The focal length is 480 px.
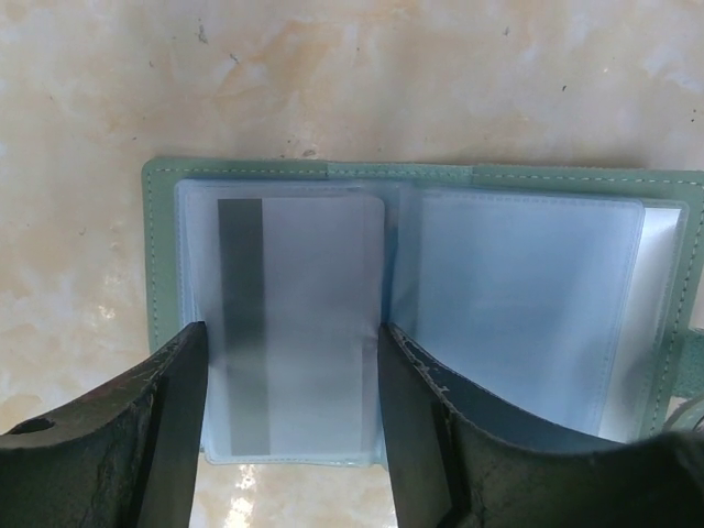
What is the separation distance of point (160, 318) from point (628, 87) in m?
0.160

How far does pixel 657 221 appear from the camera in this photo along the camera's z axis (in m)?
0.131

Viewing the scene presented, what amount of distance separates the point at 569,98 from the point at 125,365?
0.549 feet

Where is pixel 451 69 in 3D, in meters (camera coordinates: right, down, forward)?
(0.028, -0.056, 0.139)

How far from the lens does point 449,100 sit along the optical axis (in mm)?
141

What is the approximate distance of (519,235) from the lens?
0.134 metres

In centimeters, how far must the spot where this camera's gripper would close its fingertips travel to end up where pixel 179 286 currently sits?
4.3

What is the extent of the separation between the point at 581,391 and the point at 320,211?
3.66 inches

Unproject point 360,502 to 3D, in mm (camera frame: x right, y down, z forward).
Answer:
(3, 88, 176)

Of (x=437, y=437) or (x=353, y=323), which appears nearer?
(x=437, y=437)

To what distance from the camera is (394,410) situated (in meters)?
0.124

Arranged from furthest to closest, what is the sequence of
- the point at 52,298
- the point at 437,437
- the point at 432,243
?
the point at 52,298 > the point at 432,243 > the point at 437,437

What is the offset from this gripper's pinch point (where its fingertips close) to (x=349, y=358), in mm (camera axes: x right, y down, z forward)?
(17, 8, 1)

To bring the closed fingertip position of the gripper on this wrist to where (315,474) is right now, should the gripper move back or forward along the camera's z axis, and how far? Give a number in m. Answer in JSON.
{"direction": "forward", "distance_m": 0.026}

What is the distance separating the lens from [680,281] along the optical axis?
14.0 centimetres

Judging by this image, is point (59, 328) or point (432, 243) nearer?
point (432, 243)

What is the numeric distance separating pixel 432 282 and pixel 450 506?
7.1cm

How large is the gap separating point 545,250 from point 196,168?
10.5 centimetres

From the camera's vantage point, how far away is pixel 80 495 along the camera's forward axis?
0.055 m

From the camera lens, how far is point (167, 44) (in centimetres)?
13.8

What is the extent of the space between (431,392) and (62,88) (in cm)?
14.2

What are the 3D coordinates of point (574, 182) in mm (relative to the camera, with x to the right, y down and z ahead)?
(63, -23, 141)

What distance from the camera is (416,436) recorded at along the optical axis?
100 mm

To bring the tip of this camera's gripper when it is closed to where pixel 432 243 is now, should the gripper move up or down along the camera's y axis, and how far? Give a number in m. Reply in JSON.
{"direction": "up", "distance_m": 0.027}

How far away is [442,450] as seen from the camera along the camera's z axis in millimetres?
83

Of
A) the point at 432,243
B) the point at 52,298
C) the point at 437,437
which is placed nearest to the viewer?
the point at 437,437

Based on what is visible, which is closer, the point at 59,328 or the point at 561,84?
the point at 561,84
